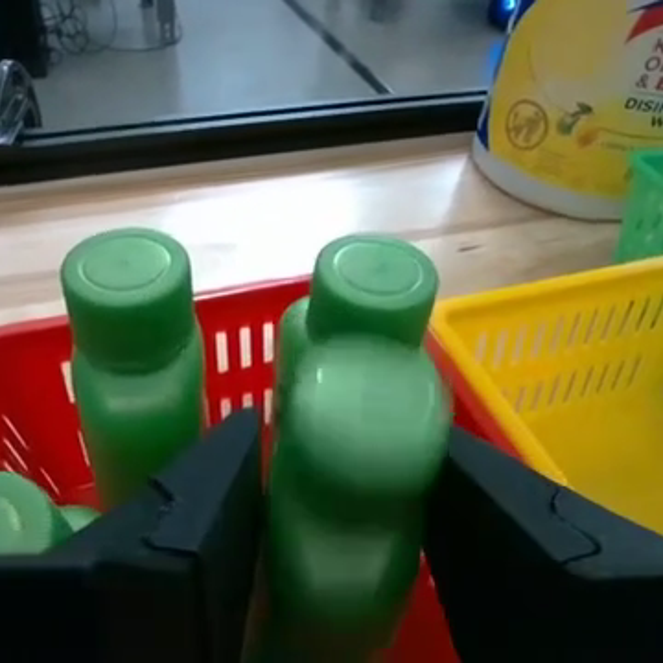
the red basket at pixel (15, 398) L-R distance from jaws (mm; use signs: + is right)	-78
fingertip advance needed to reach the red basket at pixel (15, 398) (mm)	42
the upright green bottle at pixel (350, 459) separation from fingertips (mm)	31
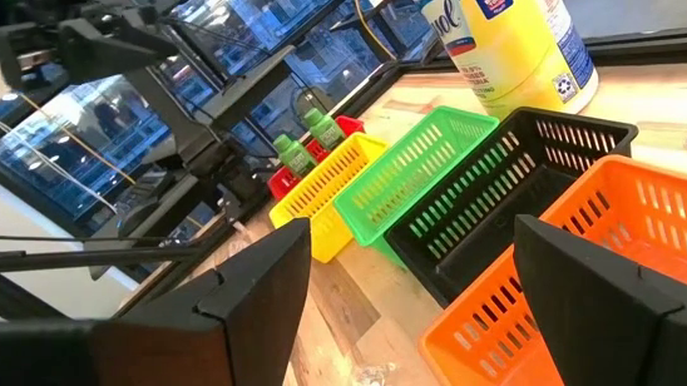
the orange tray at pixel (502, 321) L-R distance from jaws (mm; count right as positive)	56
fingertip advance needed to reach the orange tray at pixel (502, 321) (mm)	83
